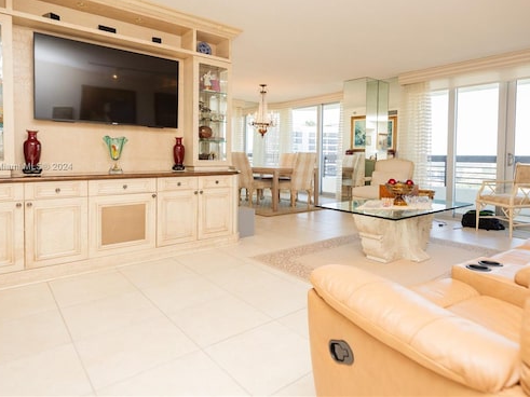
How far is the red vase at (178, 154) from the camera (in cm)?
379.3
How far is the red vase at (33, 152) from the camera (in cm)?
289.3
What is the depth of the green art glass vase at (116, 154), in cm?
341.2
